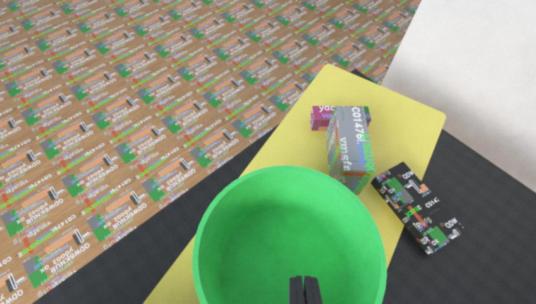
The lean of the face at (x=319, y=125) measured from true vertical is 0 degrees.
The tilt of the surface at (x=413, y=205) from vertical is 90 degrees.
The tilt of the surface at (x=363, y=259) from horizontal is 85 degrees.
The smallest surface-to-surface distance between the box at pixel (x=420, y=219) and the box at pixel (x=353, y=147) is 0.7 inches.
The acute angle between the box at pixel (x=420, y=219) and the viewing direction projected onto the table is 32 degrees.
